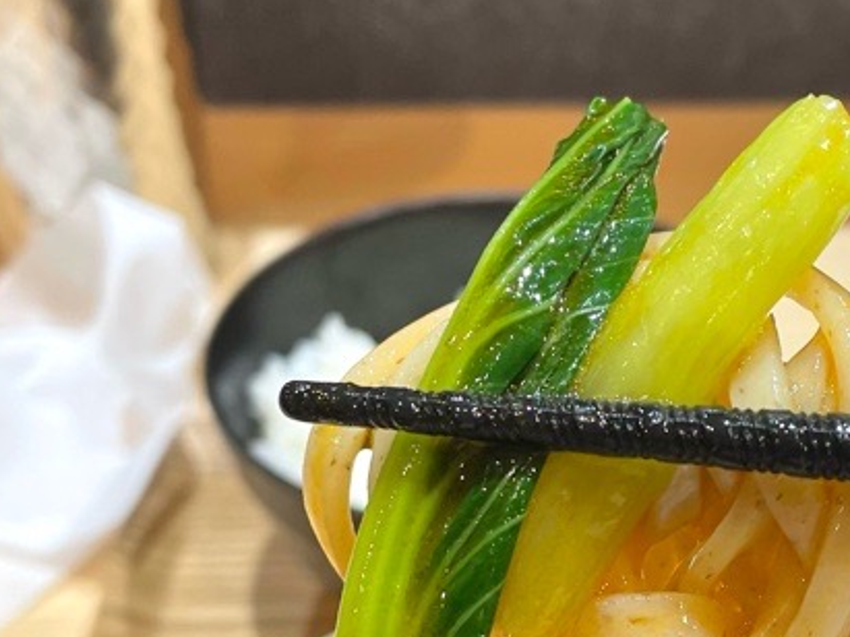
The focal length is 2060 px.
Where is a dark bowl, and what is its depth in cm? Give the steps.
Location: (352, 288)
Opposite edges: (220, 420), (513, 197)
Apparent size = √((513 − 220)² + (420 − 197)²) = 368 px
Real size ≈ 8.6 cm
Distance from the camera = focal length × real size / apparent size = 2060 × 8.6 / 368 = 48.1 cm
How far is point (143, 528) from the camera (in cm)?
45.5
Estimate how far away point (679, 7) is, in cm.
59.0
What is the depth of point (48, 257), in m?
0.474
